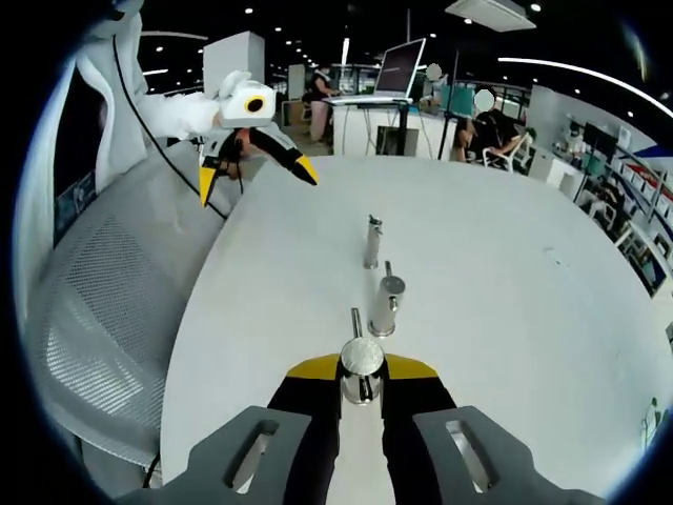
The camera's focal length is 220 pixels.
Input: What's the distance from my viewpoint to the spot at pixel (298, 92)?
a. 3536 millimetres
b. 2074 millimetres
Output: a
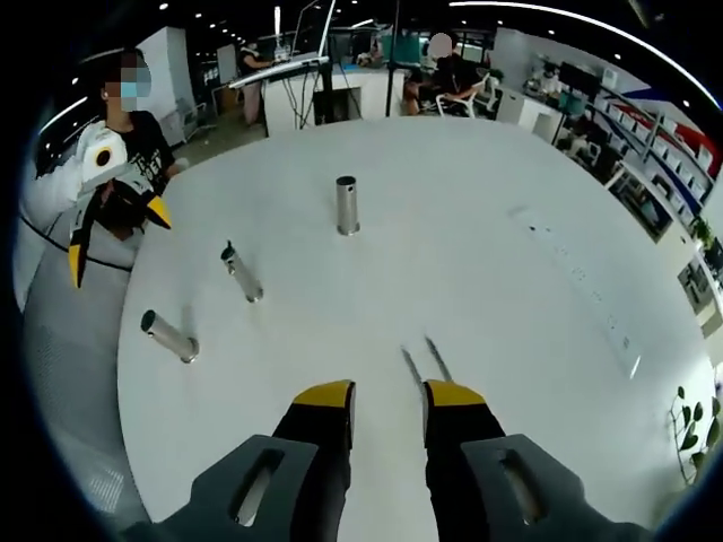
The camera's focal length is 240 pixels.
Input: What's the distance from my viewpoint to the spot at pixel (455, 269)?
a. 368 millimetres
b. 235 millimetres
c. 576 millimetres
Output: b
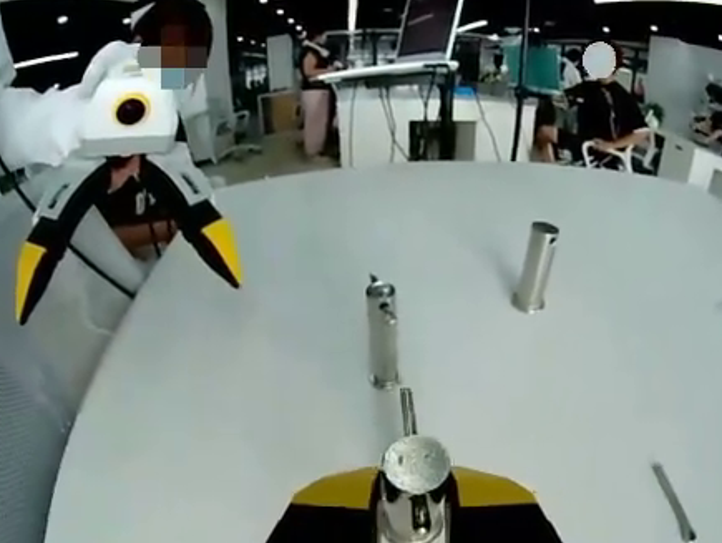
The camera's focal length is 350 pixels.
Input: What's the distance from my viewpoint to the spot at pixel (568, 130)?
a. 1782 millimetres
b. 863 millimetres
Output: a
